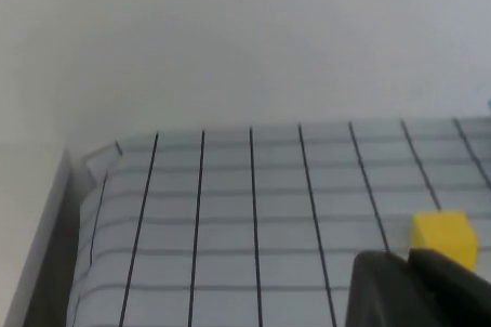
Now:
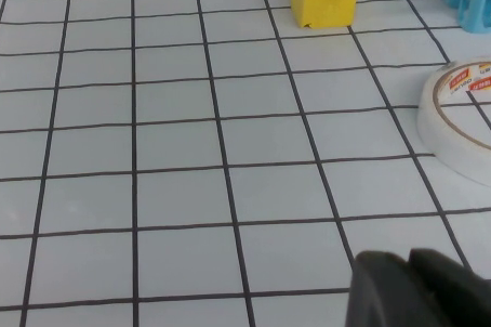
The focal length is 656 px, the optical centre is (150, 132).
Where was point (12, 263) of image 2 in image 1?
out of view
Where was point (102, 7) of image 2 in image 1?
[227, 238]
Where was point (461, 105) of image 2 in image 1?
out of view
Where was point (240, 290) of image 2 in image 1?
out of view
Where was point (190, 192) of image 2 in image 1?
out of view
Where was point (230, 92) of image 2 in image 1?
out of view
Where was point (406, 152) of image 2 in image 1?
out of view
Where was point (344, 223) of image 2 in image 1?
out of view
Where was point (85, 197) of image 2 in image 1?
out of view
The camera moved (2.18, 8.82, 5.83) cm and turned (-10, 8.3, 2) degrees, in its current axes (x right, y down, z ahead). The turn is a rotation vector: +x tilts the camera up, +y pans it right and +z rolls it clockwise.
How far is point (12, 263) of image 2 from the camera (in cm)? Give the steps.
Match in image 1: out of view, so can't triangulate
Depth ≈ 31.8 cm
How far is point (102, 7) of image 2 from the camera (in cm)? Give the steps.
Match in image 1: (227, 238)
Lens distortion: small
Corrected for the turn = (227, 238) rotated by (10, -8.3, -2) degrees = (133, 121)
Disparity in y = 121 − 7 = 114 px
Pixels from centre = 121 − 132 = -11 px
Depth = (focal length × move down − pixels from centre × move ahead) / disparity = (656 × 8.82 − (-11) × 5.83) / 114 = (5785.92 − (-64.13)) / 114 = 5850.05 / 114 = 51.3 cm
